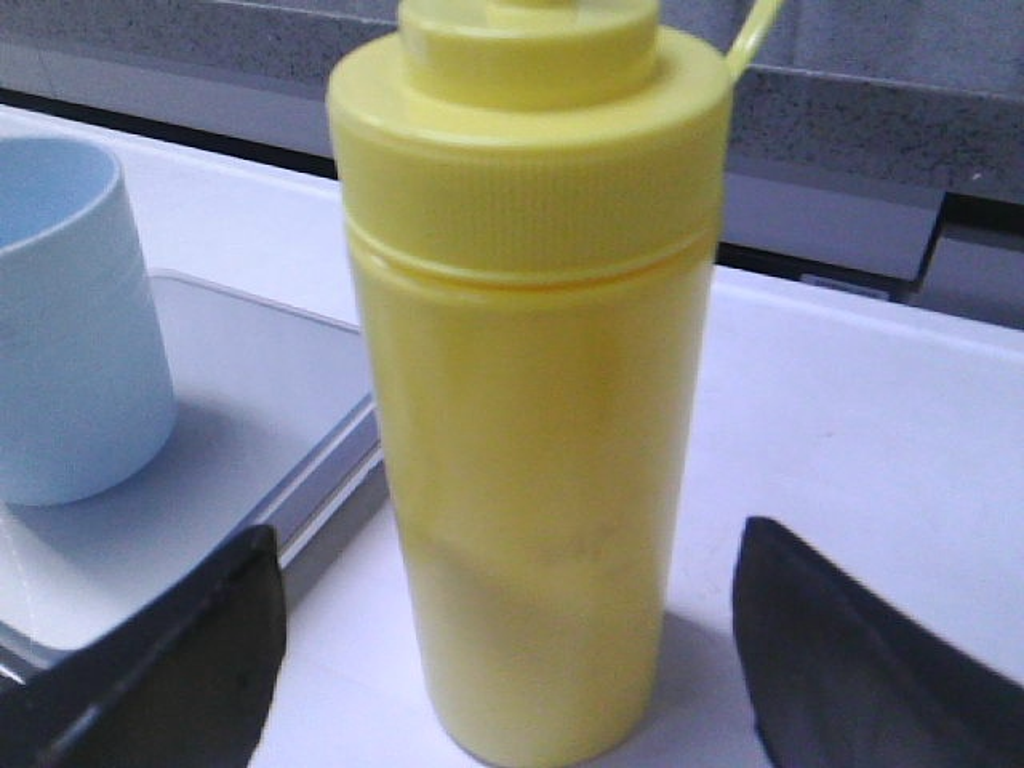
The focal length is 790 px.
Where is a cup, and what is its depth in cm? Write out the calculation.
Position in the image: (87, 396)
Edges: (87, 495), (88, 143)
Apparent size = sqrt((88 - 87)^2 + (495 - 143)^2) = 352 px
Real size ≈ 9.7 cm
Distance = focal length * real size / apparent size = 790 * 9.7 / 352 = 21.8 cm
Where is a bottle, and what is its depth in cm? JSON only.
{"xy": [532, 144], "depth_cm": 9.7}
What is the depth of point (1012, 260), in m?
0.332
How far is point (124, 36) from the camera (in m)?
0.491
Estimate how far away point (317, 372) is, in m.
0.272
